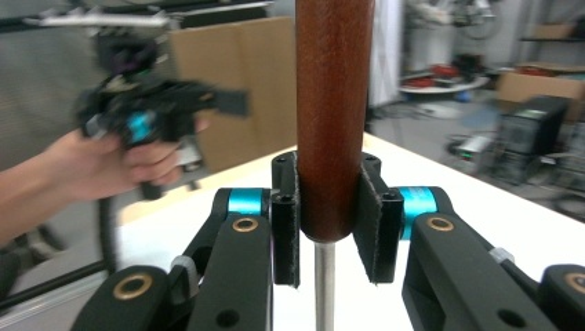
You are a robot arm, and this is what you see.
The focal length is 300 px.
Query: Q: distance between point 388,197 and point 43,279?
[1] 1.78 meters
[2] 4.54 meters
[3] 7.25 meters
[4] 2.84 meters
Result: 1
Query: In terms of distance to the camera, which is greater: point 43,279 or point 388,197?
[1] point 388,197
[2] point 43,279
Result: 2
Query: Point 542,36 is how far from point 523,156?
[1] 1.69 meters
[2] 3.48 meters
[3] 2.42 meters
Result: 1
